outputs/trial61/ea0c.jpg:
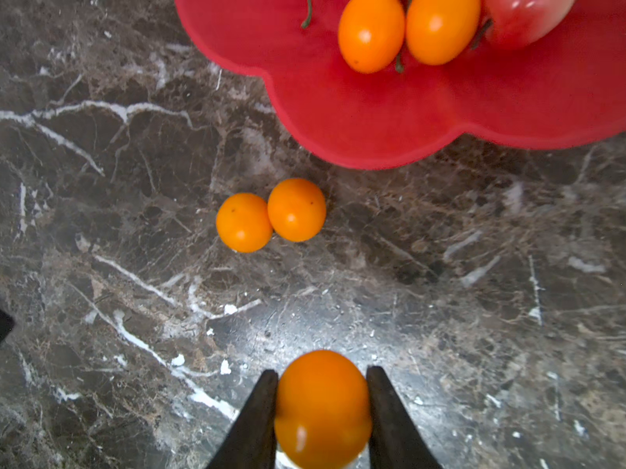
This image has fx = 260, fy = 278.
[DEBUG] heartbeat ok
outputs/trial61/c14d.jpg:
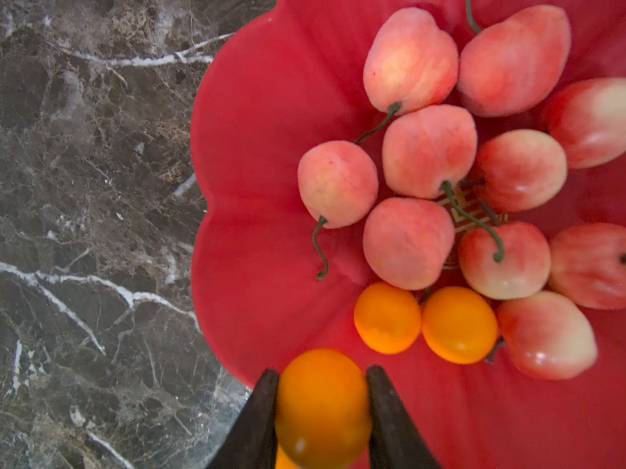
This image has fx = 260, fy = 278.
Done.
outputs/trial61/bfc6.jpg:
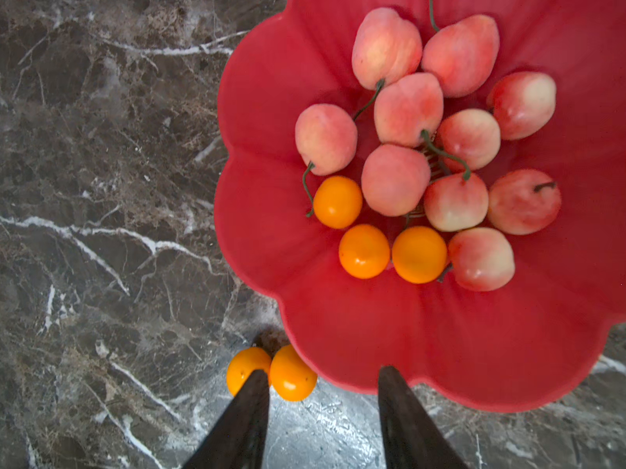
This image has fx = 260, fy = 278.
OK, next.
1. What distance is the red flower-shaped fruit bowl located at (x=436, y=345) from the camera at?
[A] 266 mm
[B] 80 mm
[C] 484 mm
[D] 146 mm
D
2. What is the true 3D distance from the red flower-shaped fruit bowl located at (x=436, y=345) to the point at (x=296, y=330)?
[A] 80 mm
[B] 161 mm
A
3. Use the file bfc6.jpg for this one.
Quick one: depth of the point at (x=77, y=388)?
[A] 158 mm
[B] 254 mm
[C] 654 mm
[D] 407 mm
B
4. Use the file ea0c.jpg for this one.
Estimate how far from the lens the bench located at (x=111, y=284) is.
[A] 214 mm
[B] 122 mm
A
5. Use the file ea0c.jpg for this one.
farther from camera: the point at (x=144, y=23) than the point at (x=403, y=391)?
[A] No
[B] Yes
B
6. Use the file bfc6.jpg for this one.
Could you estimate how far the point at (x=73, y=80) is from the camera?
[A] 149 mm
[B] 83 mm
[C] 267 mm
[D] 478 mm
C
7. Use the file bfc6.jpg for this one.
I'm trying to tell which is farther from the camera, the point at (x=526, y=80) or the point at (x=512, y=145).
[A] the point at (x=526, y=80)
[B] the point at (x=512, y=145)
B
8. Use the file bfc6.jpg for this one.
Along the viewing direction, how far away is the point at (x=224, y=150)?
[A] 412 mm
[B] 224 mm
B
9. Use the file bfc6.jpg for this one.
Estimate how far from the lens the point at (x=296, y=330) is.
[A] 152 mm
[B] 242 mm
A
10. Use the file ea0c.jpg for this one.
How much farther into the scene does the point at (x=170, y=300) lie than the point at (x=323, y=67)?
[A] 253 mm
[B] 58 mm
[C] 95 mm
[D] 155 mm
B
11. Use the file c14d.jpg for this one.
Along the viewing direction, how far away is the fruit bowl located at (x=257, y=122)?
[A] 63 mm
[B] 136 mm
B
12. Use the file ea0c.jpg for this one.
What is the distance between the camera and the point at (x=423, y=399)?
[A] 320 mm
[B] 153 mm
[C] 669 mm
B
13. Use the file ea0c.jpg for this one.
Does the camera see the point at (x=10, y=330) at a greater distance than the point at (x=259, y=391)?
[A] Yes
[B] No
A
